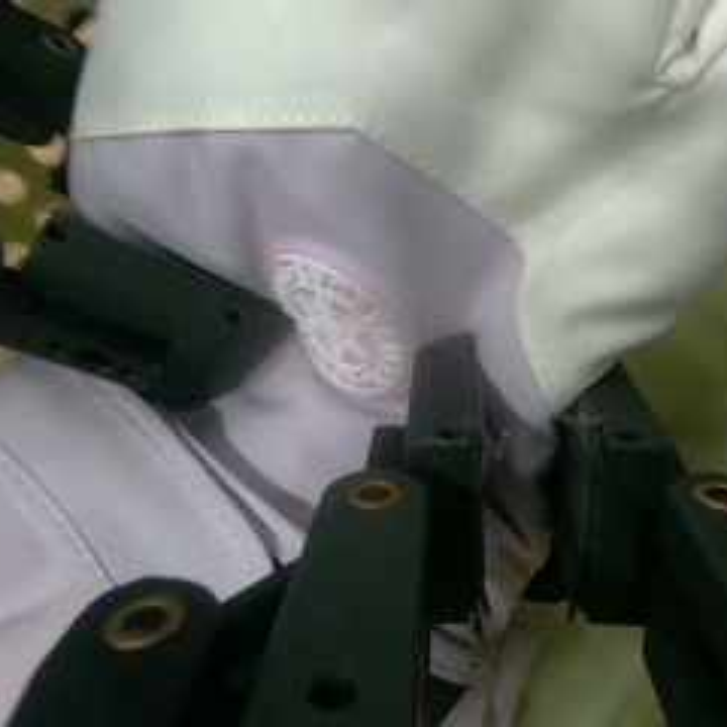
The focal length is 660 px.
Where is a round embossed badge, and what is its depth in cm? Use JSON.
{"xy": [337, 322], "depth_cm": 9.2}
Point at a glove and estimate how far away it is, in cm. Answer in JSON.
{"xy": [410, 195], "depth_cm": 8.0}
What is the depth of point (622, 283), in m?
0.08
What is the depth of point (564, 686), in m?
0.14
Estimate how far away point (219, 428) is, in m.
0.10
